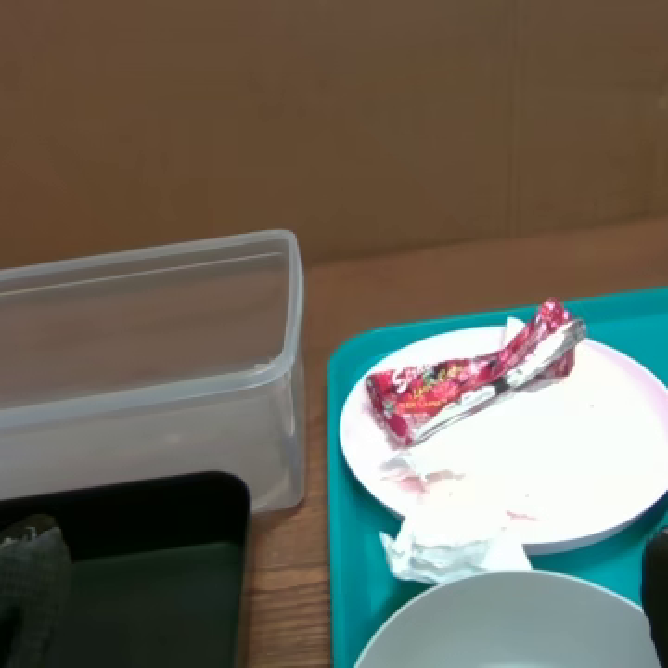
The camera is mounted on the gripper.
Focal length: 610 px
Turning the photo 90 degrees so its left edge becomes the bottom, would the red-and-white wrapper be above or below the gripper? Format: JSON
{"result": "above"}
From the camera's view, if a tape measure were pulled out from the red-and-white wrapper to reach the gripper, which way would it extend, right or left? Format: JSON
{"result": "left"}
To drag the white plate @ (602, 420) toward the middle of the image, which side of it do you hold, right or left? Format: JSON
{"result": "left"}
